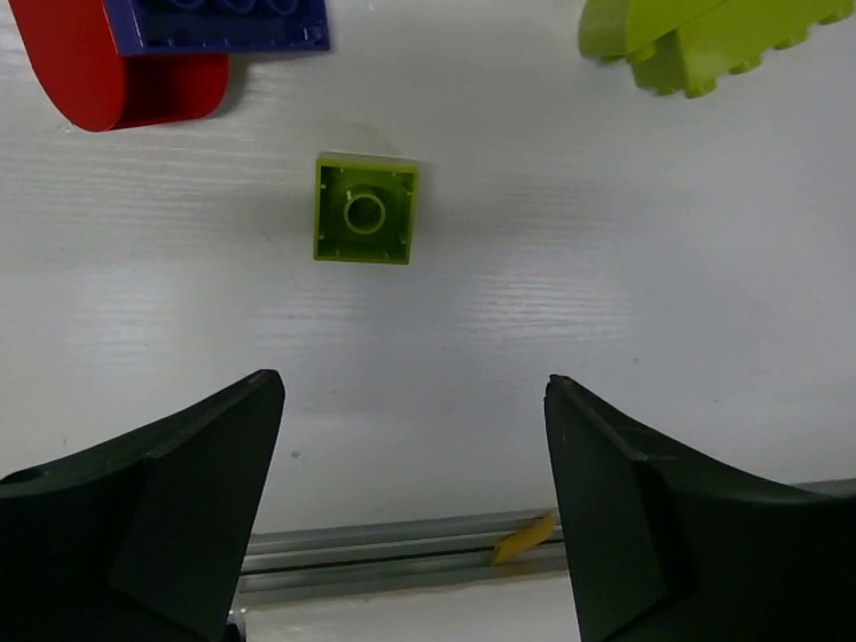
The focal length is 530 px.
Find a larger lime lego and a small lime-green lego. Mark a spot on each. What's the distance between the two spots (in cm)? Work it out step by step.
Larger lime lego: at (709, 40), depth ≈ 15.5 cm
Small lime-green lego: at (364, 209), depth ≈ 17.1 cm
Gap across the image ≈ 11.5 cm
Depth gap = 17.1 − 15.5 = 1.6 cm
Total distance = √(gap across the image² + depth gap²) = √(11.5² + 1.6²) = 11.6 cm
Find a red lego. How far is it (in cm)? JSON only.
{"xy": [122, 80], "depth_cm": 12.0}
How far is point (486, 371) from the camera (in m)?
0.23
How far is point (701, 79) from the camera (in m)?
0.16
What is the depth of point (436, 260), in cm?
20.2
